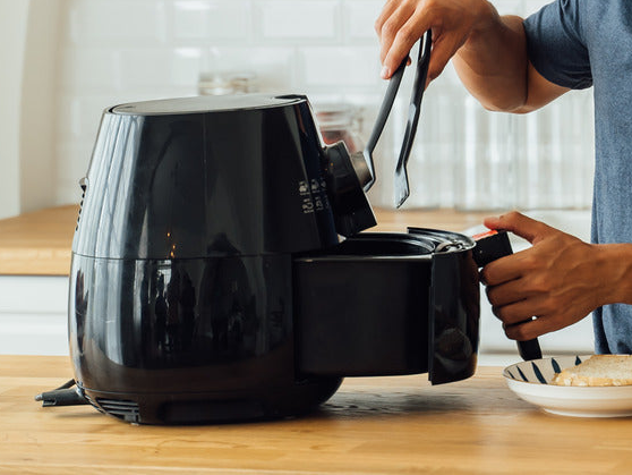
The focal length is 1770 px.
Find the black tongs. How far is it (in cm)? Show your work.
Position in the image: (410, 117)
Edge pixels: (396, 205), (426, 31)
Apparent size = sqrt((426 - 396)**2 + (205 - 31)**2) = 177 px
Real size ~ 18.1 cm
Depth = focal length * real size / apparent size = 1770 * 18.1 / 177 = 181.0 cm
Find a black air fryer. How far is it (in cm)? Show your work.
Position in the image: (252, 269)
Edge pixels: (75, 238), (476, 303)
Apparent size = sqrt((476 - 75)**2 + (303 - 238)**2) = 406 px
Real size ~ 40.0 cm
Depth = focal length * real size / apparent size = 1770 * 40.0 / 406 = 174.4 cm
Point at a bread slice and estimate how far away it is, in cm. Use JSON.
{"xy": [616, 371], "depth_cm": 180.1}
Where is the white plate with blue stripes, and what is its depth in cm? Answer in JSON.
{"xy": [603, 396], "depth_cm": 172.7}
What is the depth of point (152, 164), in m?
1.73
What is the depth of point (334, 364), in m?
1.75
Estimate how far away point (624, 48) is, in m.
2.21
